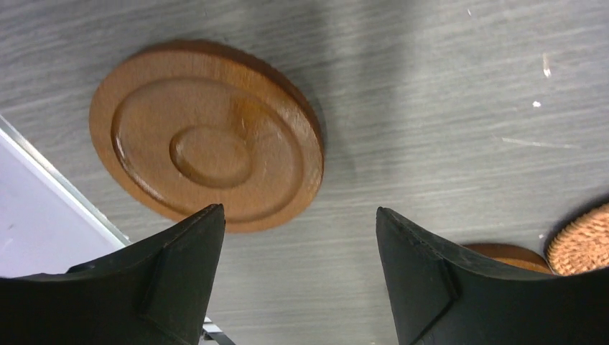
gripper approach distance the ringed coaster at (206, 131) (meters) = 0.025
end effector lateral offset to the woven orange-brown coaster at (578, 249) (meters; count right as positive) = 0.169
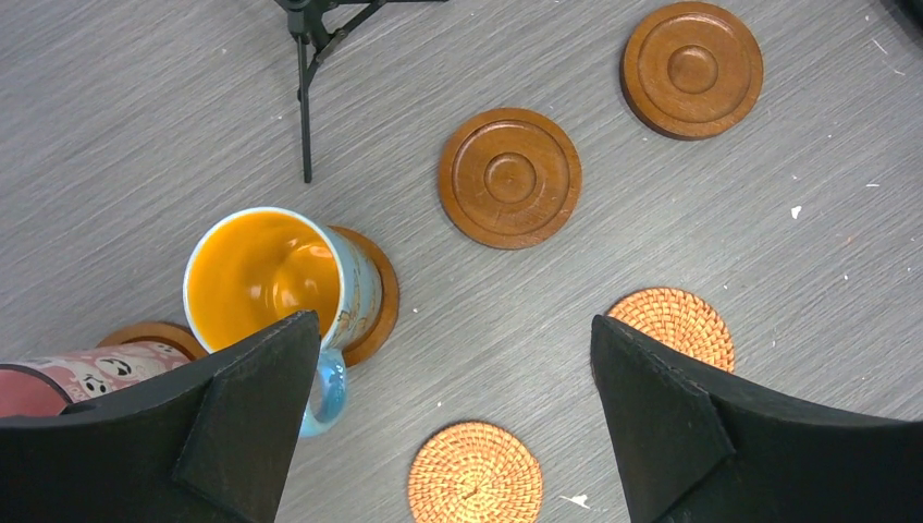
gripper approach distance the blue mug at (273, 266) (meters) = 0.134
end effector lateral offset to the blue mug at (273, 266) (meters; positive means right) = -0.133
